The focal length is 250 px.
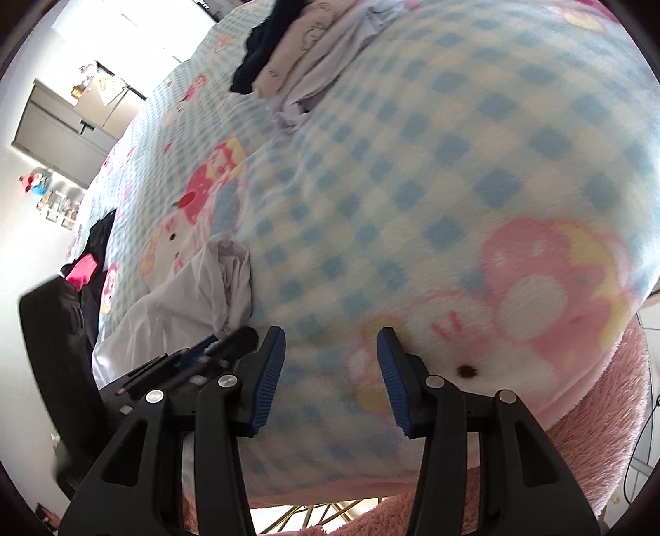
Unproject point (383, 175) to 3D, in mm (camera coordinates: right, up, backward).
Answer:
(30, 52, -131)

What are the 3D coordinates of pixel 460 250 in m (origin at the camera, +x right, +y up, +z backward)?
(0.054, 0.008, -0.094)

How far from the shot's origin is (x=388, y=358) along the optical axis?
98 mm

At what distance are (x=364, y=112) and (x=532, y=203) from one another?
0.412 feet

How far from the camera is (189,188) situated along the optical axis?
0.316m

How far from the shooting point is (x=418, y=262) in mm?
109

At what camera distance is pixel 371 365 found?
12.3 centimetres

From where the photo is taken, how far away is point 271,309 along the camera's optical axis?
0.165 meters

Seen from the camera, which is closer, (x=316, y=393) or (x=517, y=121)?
(x=517, y=121)

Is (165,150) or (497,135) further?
(165,150)

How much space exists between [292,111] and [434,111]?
18.7cm

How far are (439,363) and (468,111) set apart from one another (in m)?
0.115

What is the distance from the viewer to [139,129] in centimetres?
67.6

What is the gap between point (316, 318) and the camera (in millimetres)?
150

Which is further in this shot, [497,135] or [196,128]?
[196,128]

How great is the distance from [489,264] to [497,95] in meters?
0.077

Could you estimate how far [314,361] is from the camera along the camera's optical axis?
14.3 centimetres

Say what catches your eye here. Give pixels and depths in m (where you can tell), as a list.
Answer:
- white garment [194,289]: 0.183 m
- pink fluffy rug [578,474]
- bedspread [413,173]: 0.114 m
